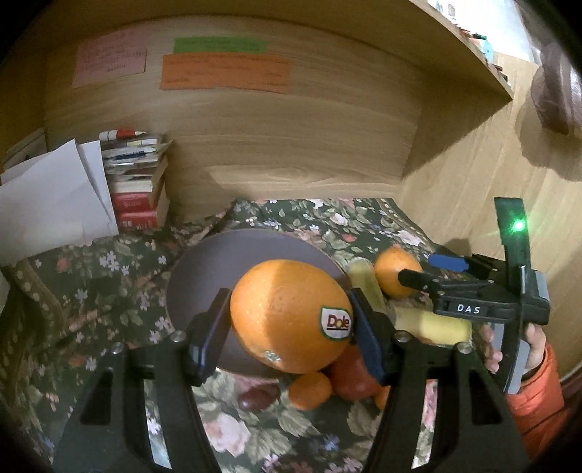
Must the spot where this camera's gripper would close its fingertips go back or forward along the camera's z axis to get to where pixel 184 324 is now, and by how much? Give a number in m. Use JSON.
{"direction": "forward", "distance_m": 0.046}

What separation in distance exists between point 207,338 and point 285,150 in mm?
362

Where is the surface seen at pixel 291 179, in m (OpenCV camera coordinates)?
(0.001, -0.106, 0.418)

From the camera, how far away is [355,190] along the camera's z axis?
481 mm

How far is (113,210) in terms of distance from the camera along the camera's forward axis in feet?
0.771

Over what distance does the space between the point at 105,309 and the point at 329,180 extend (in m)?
0.436

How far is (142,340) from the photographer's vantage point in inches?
6.29

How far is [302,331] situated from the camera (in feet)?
0.281

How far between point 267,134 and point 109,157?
25.3cm

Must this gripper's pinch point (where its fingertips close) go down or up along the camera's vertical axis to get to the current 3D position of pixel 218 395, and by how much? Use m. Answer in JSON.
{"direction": "down", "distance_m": 0.093}

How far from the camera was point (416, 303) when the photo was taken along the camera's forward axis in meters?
0.255

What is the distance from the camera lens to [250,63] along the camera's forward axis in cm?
26.6

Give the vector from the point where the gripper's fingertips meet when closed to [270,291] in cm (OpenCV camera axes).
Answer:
(-0.9, -1.1, -3.8)

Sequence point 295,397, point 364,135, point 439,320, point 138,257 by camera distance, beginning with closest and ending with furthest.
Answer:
point 295,397
point 439,320
point 138,257
point 364,135

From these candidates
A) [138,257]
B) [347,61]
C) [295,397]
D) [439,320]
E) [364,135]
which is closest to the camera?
[295,397]

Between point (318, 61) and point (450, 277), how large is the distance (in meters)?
0.430

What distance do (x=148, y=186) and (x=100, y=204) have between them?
0.073 m

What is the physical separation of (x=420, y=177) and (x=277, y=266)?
1.555 ft

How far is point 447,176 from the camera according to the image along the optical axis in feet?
1.196

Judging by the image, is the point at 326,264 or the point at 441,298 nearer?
the point at 441,298

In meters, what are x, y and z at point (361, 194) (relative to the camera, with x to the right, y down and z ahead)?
(0.161, -0.093, 0.490)

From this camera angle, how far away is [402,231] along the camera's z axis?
0.412 metres

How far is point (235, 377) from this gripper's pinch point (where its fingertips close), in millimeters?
100

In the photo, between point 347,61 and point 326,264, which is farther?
point 347,61

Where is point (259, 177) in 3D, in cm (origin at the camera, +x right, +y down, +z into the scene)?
(-5.7, -10.4, 39.6)

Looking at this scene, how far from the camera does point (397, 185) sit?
507 millimetres
